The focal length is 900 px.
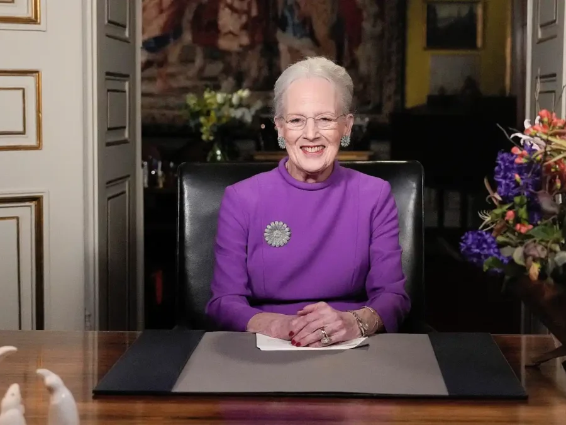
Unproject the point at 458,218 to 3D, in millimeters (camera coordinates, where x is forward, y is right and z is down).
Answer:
(6100, 1192, 43)

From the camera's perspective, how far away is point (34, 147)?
9.80 feet

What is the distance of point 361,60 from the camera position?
601 centimetres

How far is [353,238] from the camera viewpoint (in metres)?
2.11

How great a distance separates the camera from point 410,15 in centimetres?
612

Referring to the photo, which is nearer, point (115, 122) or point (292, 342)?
point (292, 342)

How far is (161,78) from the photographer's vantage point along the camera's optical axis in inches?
227

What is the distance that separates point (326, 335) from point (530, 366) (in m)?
0.35

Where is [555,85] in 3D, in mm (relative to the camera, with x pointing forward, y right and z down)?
(3032, 926, -432)

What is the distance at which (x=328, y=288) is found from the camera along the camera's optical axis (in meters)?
2.09

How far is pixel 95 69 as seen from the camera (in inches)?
118

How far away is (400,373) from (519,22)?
515cm

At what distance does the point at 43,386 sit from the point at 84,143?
68.6 inches

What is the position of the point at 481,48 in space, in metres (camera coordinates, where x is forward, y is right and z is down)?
(6.13, 1.36, -1.12)

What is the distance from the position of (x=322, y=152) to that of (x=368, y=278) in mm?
313

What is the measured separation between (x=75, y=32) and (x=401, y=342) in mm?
1834

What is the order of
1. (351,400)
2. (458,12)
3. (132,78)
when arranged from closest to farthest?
(351,400) < (132,78) < (458,12)

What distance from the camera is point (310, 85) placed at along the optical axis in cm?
204

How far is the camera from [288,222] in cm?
211

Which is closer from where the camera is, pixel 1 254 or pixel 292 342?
pixel 292 342

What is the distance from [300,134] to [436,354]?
0.72 m

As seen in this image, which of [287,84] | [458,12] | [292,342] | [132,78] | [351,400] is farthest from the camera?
[458,12]

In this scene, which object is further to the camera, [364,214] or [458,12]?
[458,12]
